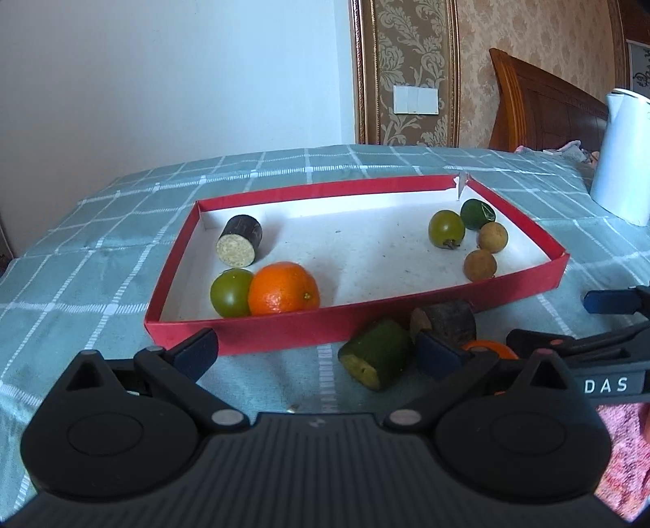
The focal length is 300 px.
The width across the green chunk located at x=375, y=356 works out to 4 centimetres.
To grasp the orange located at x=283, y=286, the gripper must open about 4 centimetres.
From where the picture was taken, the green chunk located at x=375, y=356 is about 14 centimetres away.
